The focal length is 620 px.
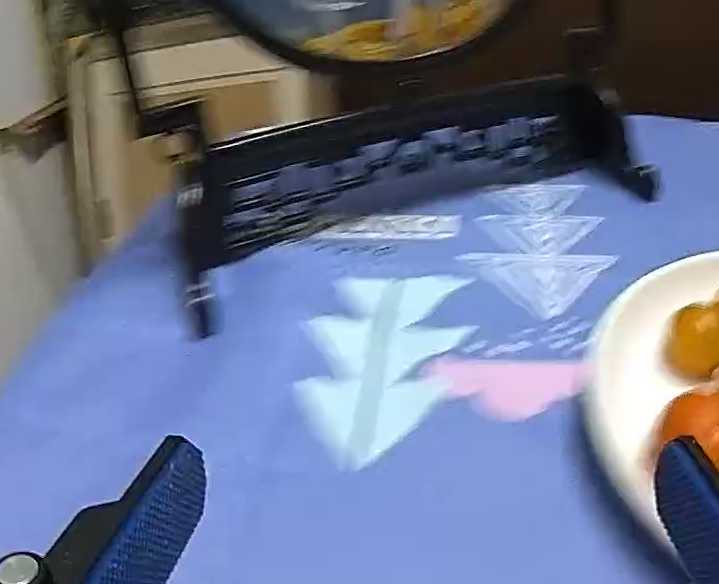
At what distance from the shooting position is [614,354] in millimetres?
286

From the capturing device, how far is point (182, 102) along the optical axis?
39.8 centimetres

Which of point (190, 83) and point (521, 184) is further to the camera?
point (190, 83)

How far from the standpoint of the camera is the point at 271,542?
0.258 meters

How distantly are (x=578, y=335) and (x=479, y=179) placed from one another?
0.207 metres

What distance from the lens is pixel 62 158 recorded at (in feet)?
4.590

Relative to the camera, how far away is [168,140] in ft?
1.355

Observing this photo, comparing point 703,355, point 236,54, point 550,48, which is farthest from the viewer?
point 236,54

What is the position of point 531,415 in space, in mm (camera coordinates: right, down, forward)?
(87, 63, 300)

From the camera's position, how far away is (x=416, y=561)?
0.794 ft

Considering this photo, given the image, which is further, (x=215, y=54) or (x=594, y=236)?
(x=215, y=54)

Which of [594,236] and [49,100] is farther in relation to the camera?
[49,100]

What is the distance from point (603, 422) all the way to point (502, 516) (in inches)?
2.41

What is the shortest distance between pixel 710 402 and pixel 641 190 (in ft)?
0.992

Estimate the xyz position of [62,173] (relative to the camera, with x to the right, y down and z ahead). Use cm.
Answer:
(-75.7, -29.1, 140.8)

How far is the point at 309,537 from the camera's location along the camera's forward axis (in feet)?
0.850

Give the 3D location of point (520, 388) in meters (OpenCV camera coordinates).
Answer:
(0.085, 0.052, 0.318)

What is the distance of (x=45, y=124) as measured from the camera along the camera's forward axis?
132.2 centimetres

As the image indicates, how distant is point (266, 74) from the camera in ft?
3.906

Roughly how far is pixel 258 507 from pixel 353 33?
317 mm

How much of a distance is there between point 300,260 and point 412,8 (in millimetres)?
203

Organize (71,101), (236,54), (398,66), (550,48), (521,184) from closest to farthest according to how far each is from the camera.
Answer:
(398,66), (521,184), (550,48), (236,54), (71,101)

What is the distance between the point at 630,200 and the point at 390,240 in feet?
0.685
